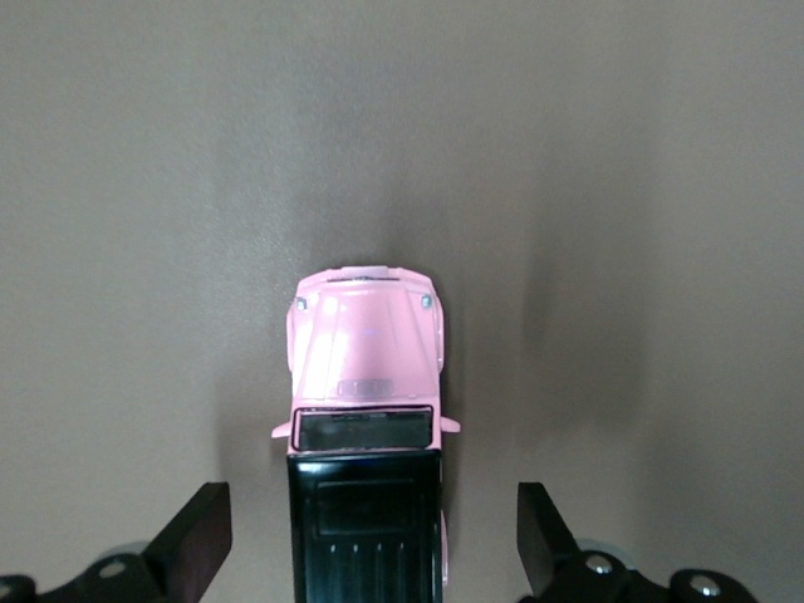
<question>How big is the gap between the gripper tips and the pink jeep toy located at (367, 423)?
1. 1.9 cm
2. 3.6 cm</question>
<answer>2.</answer>
